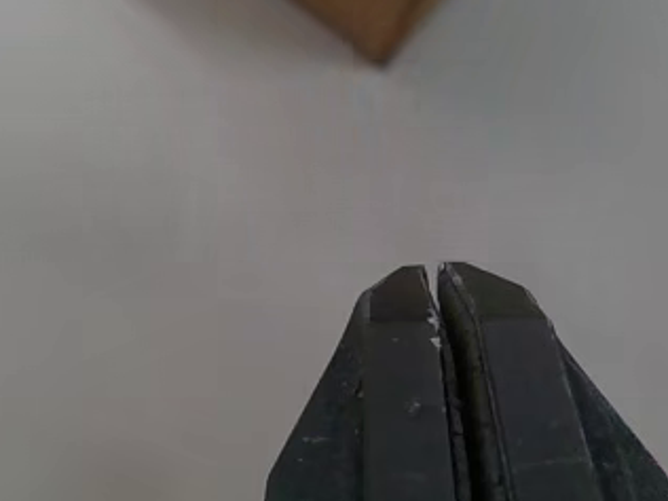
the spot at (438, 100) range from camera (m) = 0.19
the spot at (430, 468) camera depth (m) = 0.06
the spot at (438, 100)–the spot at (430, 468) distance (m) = 0.14
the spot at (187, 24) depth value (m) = 0.19
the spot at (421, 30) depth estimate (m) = 0.20
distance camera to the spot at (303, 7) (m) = 0.20
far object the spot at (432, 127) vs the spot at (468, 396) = spot at (432, 127)
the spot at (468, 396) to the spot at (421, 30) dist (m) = 0.15
